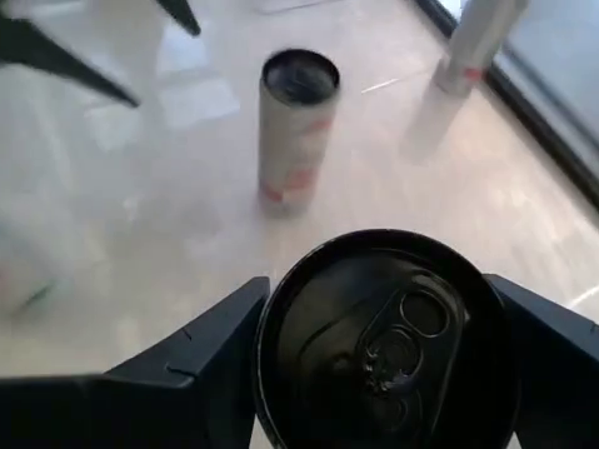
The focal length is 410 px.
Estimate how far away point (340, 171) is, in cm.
43.9
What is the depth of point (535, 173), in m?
0.49
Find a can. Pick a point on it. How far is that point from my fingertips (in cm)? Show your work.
Where the fingertips would meet: at (378, 293), depth ≈ 10.9 cm
Can: at (299, 84), depth ≈ 27.5 cm
Forward = object depth − fingertip depth = 27.5 − 10.9 = 16.6 cm
Right of the fingertips ≈ -3.8 cm
Down from the fingertips ≈ -11.4 cm
Straight-line distance = √(forward² + right² + down²) = √(16.6² + (-3.8)² + (-11.4)²) = 20.5 cm
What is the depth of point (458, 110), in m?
0.52
